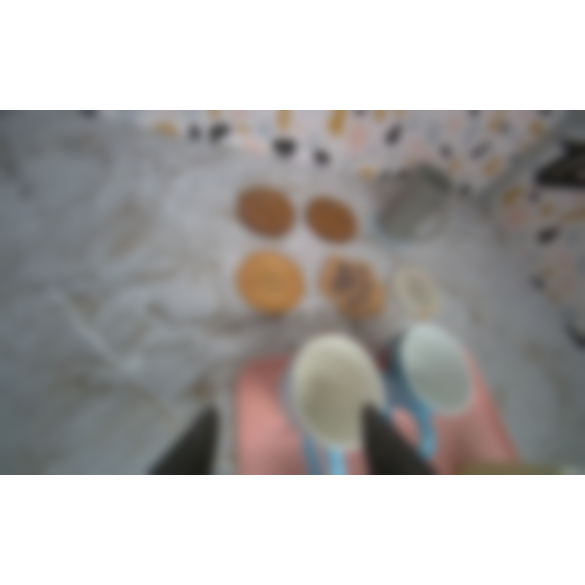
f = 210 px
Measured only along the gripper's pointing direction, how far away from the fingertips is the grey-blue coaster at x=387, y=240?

The grey-blue coaster at x=387, y=240 is 0.375 m ahead.

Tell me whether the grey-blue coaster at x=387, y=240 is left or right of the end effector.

Pretty sure it's right.

